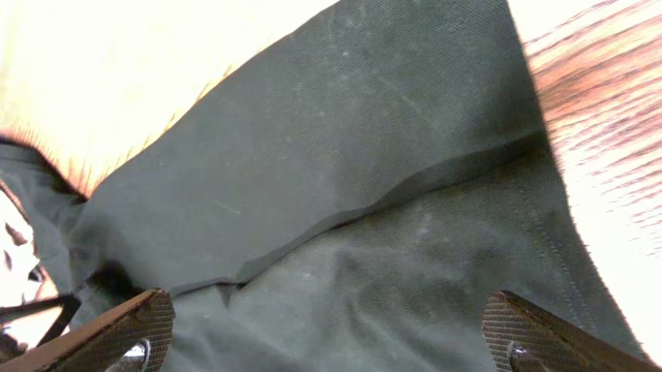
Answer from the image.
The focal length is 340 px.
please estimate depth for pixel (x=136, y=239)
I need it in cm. about 31.0cm
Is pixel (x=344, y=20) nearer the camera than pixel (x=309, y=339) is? yes
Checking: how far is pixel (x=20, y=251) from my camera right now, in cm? about 44.2cm
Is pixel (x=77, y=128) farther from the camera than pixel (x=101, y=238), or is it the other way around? pixel (x=101, y=238)
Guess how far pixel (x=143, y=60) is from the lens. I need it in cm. about 21.8cm
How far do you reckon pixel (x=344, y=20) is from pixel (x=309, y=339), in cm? about 20.7cm
